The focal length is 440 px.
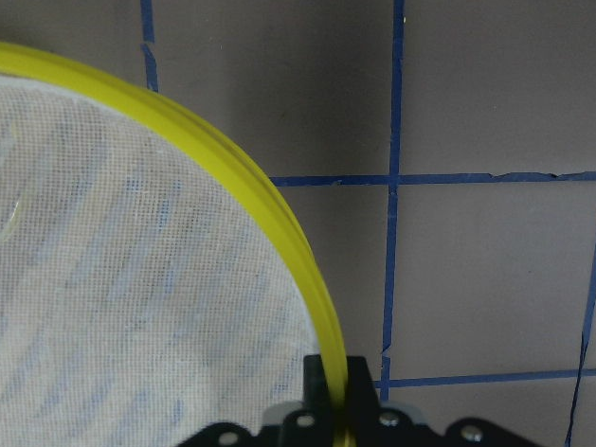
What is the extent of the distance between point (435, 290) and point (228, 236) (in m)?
0.390

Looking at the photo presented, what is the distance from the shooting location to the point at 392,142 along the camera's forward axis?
0.447 metres

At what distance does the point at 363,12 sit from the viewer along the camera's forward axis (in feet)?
1.371

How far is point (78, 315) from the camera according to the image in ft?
0.502

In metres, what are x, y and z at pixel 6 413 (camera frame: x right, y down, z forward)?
(-0.106, 0.069, 0.159)

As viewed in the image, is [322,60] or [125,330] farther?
[322,60]

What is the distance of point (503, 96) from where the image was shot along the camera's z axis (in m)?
0.444

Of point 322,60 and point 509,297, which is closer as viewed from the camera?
point 322,60

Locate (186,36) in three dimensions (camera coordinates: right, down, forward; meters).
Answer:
(-0.104, -0.175, 0.413)

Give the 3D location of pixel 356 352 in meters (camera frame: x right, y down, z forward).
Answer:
(0.066, 0.146, 0.497)

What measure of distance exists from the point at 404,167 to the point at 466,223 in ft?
0.307

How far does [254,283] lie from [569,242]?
1.509ft

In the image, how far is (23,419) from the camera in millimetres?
160

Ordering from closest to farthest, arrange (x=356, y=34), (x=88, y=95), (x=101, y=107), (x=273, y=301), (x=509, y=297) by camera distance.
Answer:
1. (x=88, y=95)
2. (x=101, y=107)
3. (x=273, y=301)
4. (x=356, y=34)
5. (x=509, y=297)

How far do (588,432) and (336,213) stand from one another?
1.418ft

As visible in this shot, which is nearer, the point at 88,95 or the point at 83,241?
the point at 88,95

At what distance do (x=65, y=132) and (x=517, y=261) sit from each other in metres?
0.477

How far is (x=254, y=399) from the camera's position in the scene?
0.162 m

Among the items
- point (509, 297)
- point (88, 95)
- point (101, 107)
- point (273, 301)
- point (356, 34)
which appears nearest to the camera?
point (88, 95)

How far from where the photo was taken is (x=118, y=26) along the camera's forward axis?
0.408 m

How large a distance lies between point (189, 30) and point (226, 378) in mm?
354

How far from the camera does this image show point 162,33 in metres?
0.411

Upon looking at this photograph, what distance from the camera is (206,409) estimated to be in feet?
0.534
